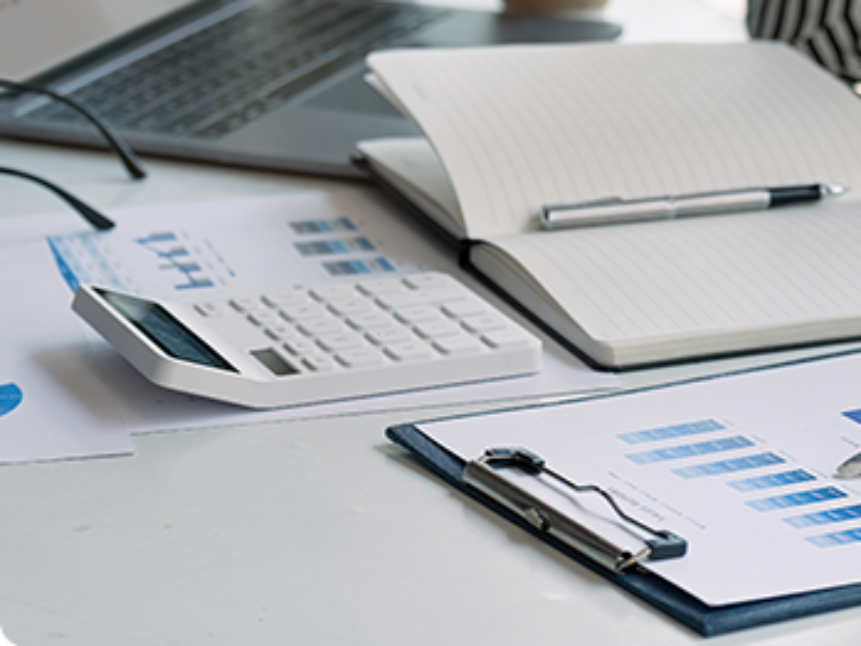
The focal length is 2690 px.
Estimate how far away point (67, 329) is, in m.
0.972
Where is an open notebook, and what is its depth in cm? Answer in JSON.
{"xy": [687, 151], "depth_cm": 112.1}
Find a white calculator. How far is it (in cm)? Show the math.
Position in the image: (314, 341)
Opposite edges: (72, 306), (536, 341)
Span in pixels = √((536 - 72)² + (341 - 306)²) = 465 px
Physical span ≈ 16.5 cm
Depth = focal length × physical span / span in pixels = 2690 × 16.5 / 465 = 95.5 cm
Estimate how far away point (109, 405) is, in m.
0.918
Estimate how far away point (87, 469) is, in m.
0.879
